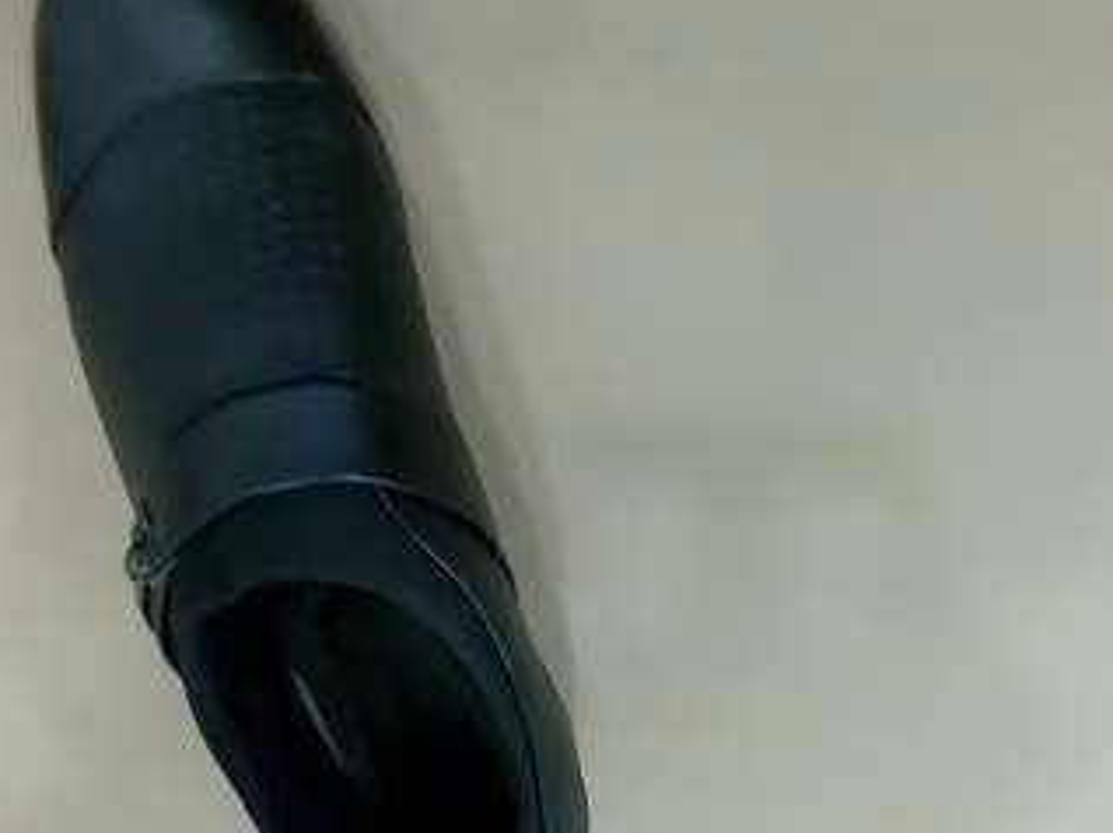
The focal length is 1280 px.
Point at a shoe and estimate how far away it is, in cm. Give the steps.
Position in the image: (432, 778)
Opposite edges: (132, 490), (442, 392)
Span in the image = √((442 − 132)² + (490 − 392)²) = 325 px
Real span ≈ 6.9 cm
Depth = focal length × real span / span in the image = 1280 × 6.9 / 325 = 27.2 cm
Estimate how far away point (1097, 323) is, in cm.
32.0
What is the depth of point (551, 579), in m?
0.337
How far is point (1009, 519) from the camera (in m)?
0.336
